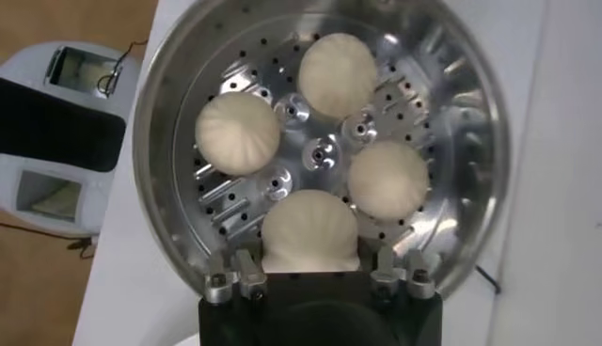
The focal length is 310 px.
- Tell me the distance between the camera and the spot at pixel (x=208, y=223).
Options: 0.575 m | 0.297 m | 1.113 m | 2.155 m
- 0.297 m
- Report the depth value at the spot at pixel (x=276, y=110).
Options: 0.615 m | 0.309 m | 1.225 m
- 0.309 m
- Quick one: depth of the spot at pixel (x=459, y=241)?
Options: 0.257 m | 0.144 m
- 0.257 m
